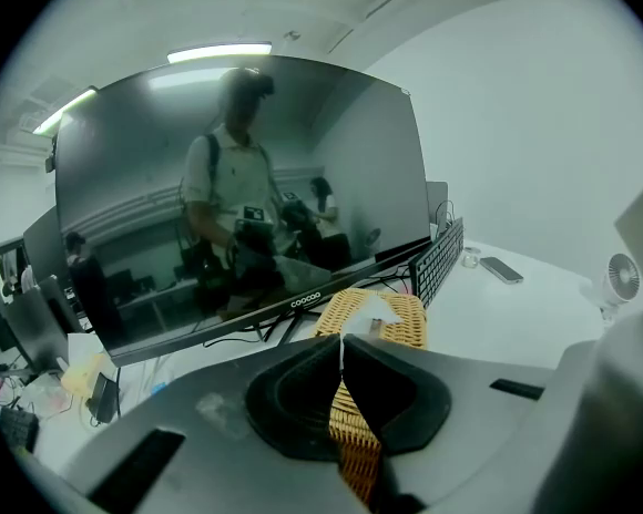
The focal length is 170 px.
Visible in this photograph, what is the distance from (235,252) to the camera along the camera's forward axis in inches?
7.01

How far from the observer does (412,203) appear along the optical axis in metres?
0.29

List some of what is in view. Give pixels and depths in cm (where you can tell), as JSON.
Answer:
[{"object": "tissue", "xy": [366, 311]}, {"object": "monitor", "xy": [235, 191], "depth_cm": 16.6}]

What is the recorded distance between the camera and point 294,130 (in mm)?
177

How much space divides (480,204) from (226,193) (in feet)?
2.69

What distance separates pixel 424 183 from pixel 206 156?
0.37m

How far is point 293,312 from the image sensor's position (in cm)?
36.6

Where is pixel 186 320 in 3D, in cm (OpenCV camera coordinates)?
(-15.8, 7.5, 16.4)

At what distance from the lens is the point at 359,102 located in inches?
8.02

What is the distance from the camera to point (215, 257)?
0.557ft

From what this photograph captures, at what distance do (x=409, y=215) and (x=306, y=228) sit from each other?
0.680 feet

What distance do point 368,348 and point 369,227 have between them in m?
0.20

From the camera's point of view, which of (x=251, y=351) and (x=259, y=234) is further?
(x=251, y=351)

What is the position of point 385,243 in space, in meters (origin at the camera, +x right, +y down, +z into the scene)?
(0.108, -0.023, 0.271)

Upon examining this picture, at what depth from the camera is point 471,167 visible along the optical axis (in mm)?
469

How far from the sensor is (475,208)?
0.52m

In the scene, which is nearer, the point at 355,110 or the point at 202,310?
the point at 202,310

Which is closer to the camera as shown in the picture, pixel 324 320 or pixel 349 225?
pixel 324 320
